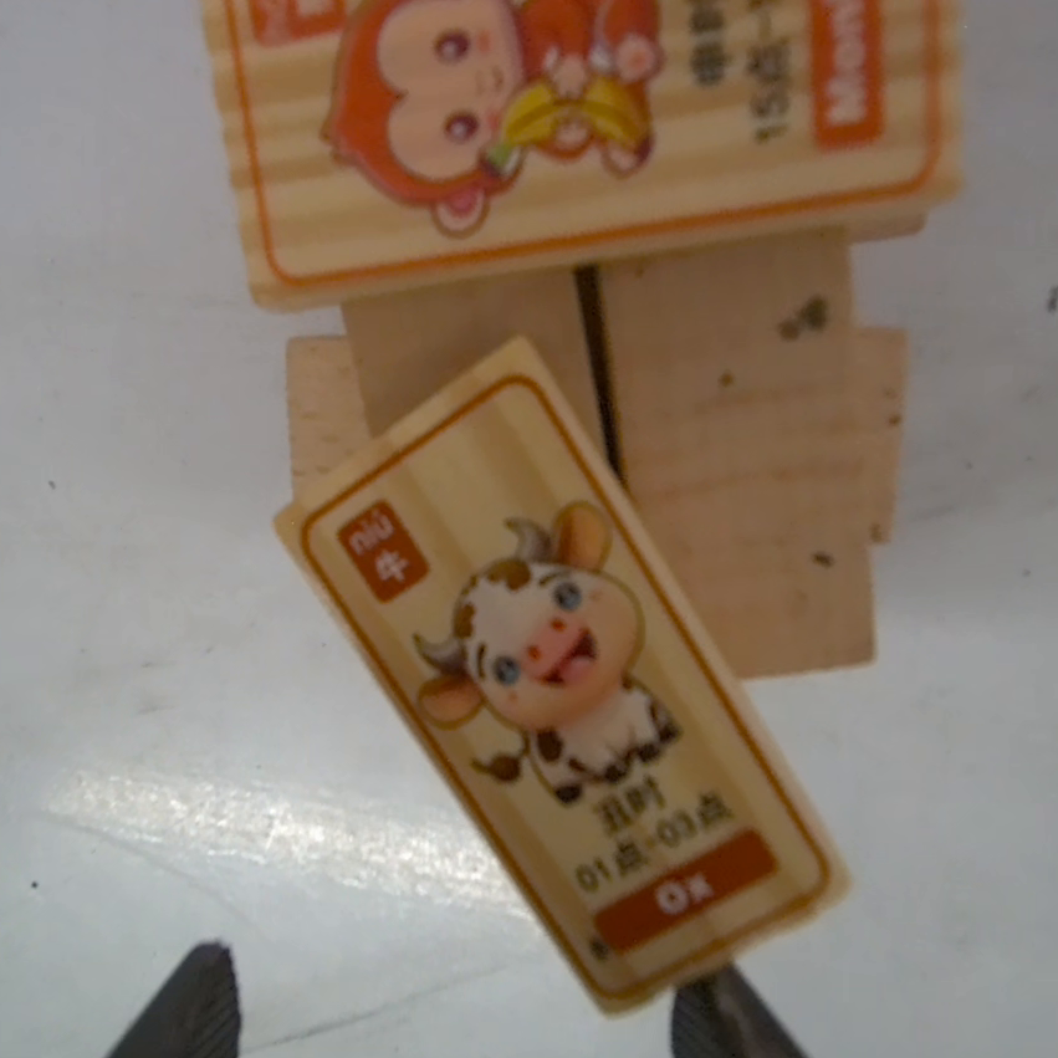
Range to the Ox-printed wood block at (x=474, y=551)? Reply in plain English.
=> Maybe 7.8 cm.
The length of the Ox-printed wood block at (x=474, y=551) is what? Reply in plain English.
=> Somewhere around 6.0 cm.
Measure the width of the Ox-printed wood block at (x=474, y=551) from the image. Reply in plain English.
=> Somewhere near 2.9 cm.
